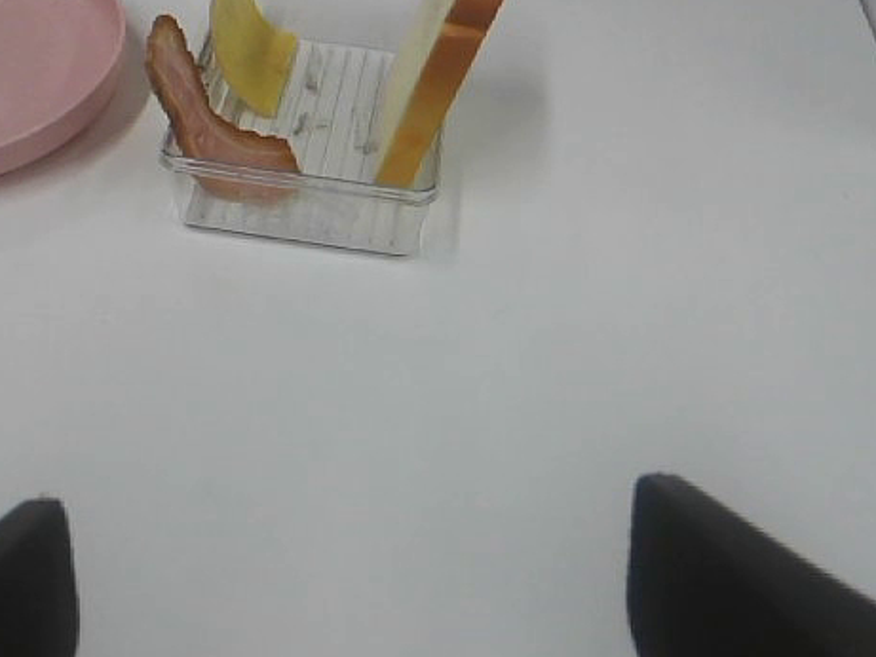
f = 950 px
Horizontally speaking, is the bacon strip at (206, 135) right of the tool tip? no
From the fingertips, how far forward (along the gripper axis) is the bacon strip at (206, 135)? It's 0.361 m.
